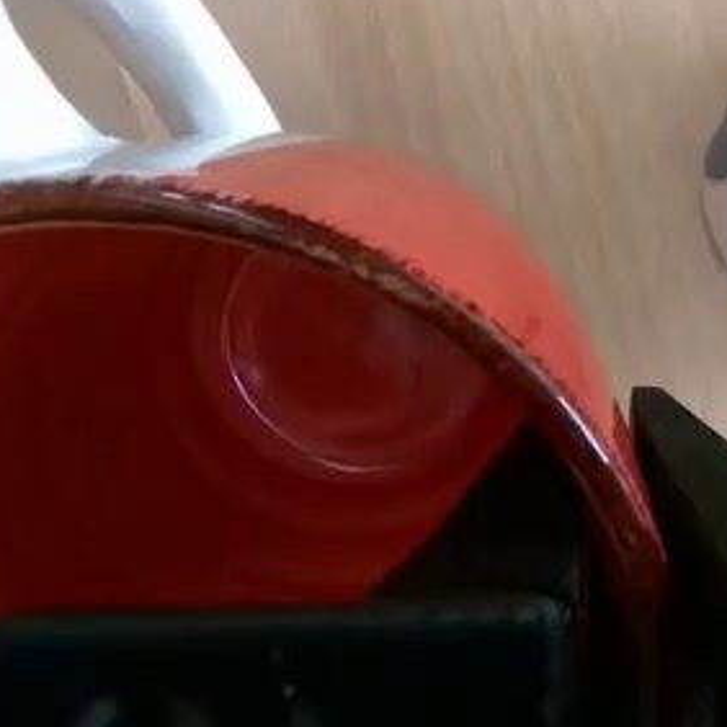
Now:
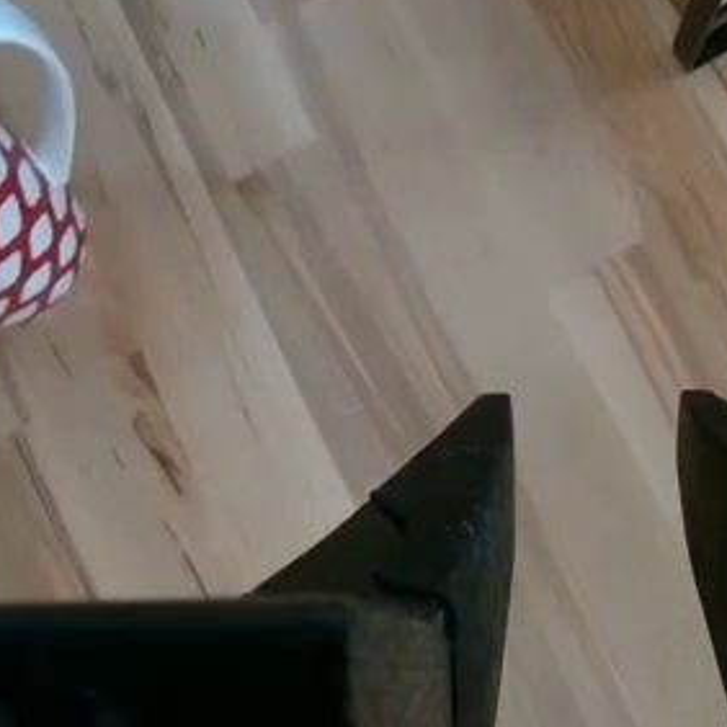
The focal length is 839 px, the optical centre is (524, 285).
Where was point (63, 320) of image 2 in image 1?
out of view
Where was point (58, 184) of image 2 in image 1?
out of view
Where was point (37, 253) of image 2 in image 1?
out of view
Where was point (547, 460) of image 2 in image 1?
out of view
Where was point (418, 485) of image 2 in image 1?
on the gripper
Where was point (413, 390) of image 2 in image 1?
out of view
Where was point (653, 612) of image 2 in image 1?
out of view
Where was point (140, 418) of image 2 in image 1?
out of view
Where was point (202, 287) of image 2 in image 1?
out of view
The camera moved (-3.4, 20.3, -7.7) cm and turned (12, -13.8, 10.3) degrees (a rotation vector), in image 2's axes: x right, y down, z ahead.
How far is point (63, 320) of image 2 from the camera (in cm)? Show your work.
Match in image 1: out of view, so can't triangulate
Estimated depth ≈ 29.1 cm
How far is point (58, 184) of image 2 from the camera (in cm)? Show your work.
Match in image 1: out of view, so can't triangulate
Estimated depth ≈ 27.5 cm
